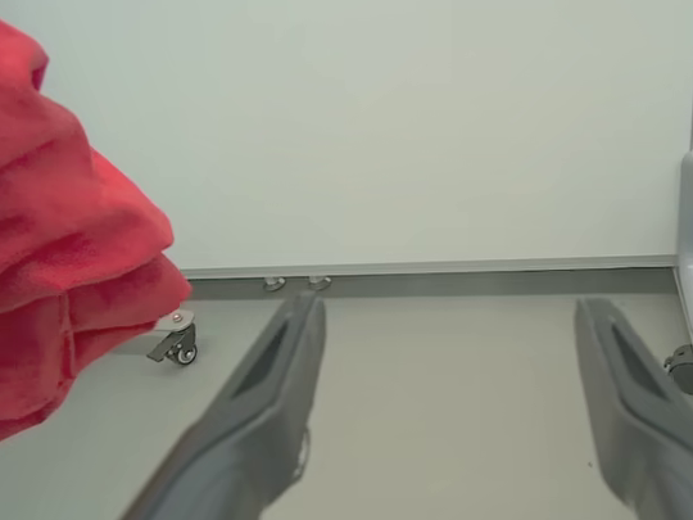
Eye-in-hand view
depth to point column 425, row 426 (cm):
79.1
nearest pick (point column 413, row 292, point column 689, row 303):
point column 689, row 303
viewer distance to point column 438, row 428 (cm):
78.5
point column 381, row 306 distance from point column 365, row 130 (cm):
30.0
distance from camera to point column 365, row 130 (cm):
86.7
